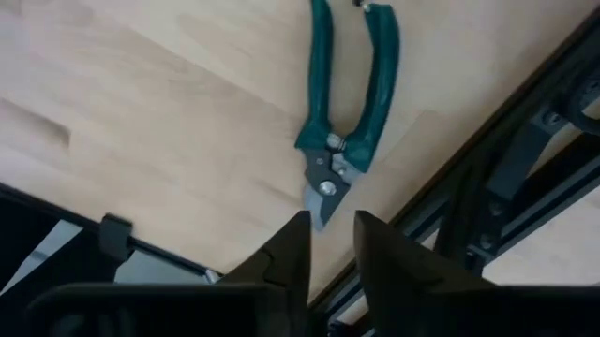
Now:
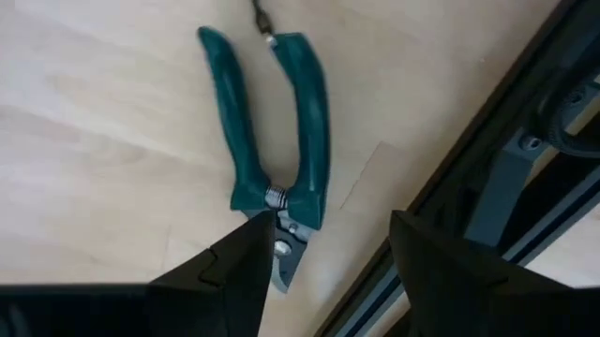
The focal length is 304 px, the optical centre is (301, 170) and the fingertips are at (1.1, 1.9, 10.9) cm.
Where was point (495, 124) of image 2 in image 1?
[525, 101]
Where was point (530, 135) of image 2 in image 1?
[552, 111]
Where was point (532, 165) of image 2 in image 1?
[549, 139]
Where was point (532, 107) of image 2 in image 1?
[559, 87]
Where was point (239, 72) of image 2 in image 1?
[332, 31]
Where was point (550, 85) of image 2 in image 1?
[574, 71]
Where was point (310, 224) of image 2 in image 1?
[360, 167]
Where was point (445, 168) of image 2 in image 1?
[476, 139]
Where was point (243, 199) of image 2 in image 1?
[307, 139]
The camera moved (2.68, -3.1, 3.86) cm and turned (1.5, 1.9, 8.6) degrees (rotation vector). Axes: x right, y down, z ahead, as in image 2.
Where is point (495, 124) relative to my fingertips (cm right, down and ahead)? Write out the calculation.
In image 1: (525, 101)
Lens distortion: small
Corrected for the turn = (525, 101) rotated by (-1.5, -1.9, -8.6) degrees = (497, 80)
Parallax in y = 80 − 124 = -44 px
Pixels from centre = 80 − 170 = -90 px
Depth = (focal length × move down − pixels from centre × move ahead) ÷ parallax = (304 × (-3.1) − (-90) × 3.86) ÷ (-44) = (-942.4 − (-347.4)) ÷ (-44) = -595 ÷ (-44) = 13.5 cm
Right of the camera = (x − centre x) × depth ÷ focal length = (495 − 301) × 13.5 ÷ 304 = 8.6 cm
Down from the camera = (y − centre y) × depth ÷ focal length = (124 − 170) × 13.5 ÷ 304 = -2.0 cm
From the fingertips = (right, down, depth) − fingertips = (8.6, -2.0, 13.5) − (1.1, 1.9, 10.9) = (7.5, -3.9, 2.6) cm
Between the fingers? no
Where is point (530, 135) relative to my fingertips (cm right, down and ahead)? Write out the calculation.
In image 1: (552, 111)
Lens distortion: small
Corrected for the turn = (552, 111) rotated by (-1.5, -1.9, -8.6) degrees = (524, 86)
Parallax in y = 86 − 135 = -49 px
Pixels from centre = 86 − 170 = -84 px
Depth = (focal length × move down − pixels from centre × move ahead) ÷ parallax = (304 × (-3.1) − (-84) × 3.86) ÷ (-49) = (-942.4 − (-324.24)) ÷ (-49) = -618.16 ÷ (-49) = 12.6 cm
Right of the camera = (x − centre x) × depth ÷ focal length = (530 − 301) × 12.6 ÷ 304 = 9.5 cm
Down from the camera = (y − centre y) × depth ÷ focal length = (135 − 170) × 12.6 ÷ 304 = -1.5 cm
From the fingertips = (right, down, depth) − fingertips = (9.5, -1.5, 12.6) − (1.1, 1.9, 10.9) = (8.4, -3.4, 1.7) cm
Between the fingers? no
